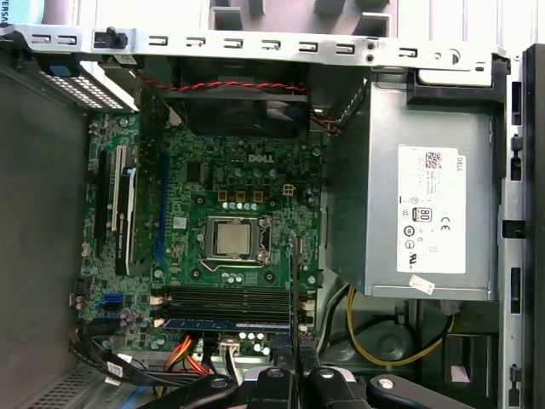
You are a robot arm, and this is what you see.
- Is the spot at pixel (x=380, y=246) nearer than 12 centimeters to the camera or not? Answer in JSON.
- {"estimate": false}
- At what distance from the camera does the grey power supply at (x=427, y=214) appear (centimetres)? A rough figure will do. Answer in JSON.
- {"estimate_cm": 21}
- whether the processor socket at (x=235, y=239) is farther from the viewer than the spot at pixel (x=284, y=118)
Answer in JSON.
- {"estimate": true}
- The spot at pixel (x=530, y=286) — depth (centimetres)? A rough figure will do. Answer in JSON.
- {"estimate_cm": 20}
- I'm trying to tell which is farther from the camera, the spot at pixel (x=403, y=101) or the spot at pixel (x=78, y=186). Answer in JSON.
- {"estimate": "spot at pixel (x=78, y=186)"}
- Guess how far the spot at pixel (x=257, y=240) is from the lens. (in centimetres) A rough figure will do. Answer in JSON.
- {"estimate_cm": 34}
- Camera distance of the spot at pixel (x=238, y=55) (centimetres)? A rough figure will do. Answer in JSON.
- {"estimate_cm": 20}
